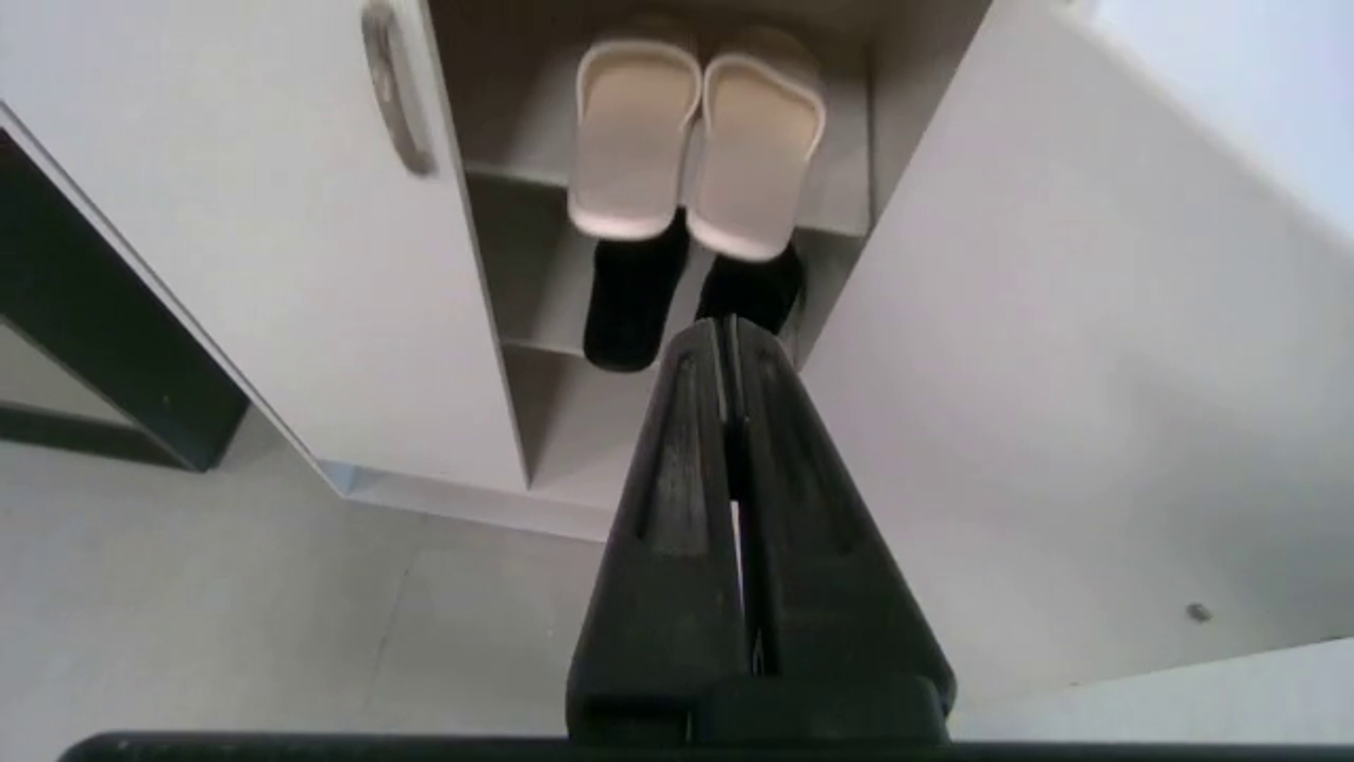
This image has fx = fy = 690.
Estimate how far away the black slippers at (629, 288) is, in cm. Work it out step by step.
Actual size ≈ 8.6 cm
Edges: (594, 284), (672, 294)
Apparent size = sqrt((672 - 594)^2 + (294 - 284)^2) = 79 px
Distance = focal length * actual size / apparent size = 690 * 8.6 / 79 = 75.1 cm
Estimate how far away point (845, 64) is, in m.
0.576
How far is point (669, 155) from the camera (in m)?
0.541
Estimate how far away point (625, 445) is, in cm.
95.1
